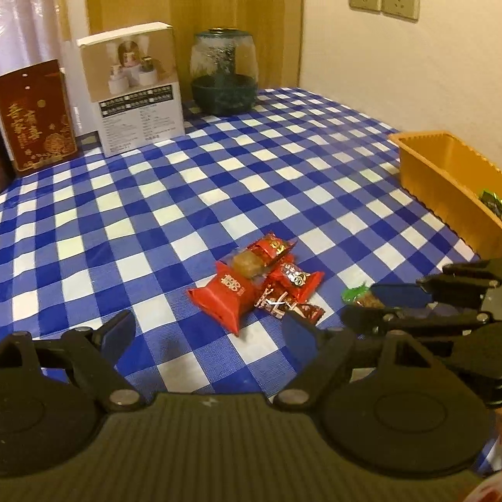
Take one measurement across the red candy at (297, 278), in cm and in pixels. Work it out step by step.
Real span ~ 3.6 cm
Endpoints: (277, 264), (315, 290)
Span in pixels = sqrt((315 - 277)**2 + (290 - 264)**2) = 46 px
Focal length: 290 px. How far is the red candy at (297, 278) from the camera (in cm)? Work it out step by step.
Depth = focal length * real span / span in pixels = 290 * 3.6 / 46 = 22.7 cm
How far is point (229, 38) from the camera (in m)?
0.388
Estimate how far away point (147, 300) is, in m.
0.222
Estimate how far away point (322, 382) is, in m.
0.063
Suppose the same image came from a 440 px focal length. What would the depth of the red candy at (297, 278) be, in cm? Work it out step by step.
Depth = focal length * real span / span in pixels = 440 * 3.6 / 46 = 34.4 cm
